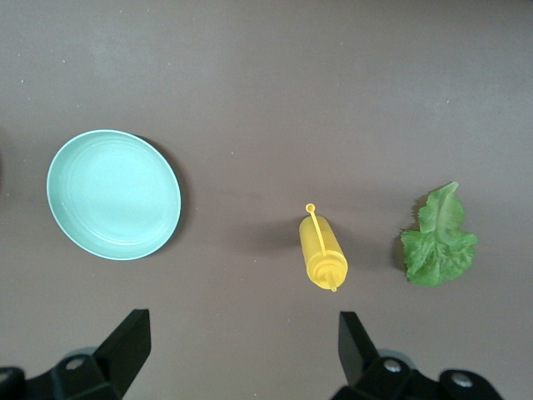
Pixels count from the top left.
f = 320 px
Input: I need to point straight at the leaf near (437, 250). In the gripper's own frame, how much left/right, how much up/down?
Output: You'd move 28.1 cm right and 5.7 cm down.
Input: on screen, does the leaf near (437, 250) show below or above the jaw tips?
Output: In the image, the leaf near (437, 250) is above the jaw tips.
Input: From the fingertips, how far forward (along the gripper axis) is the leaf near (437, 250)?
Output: The leaf near (437, 250) is 33.4 cm ahead.
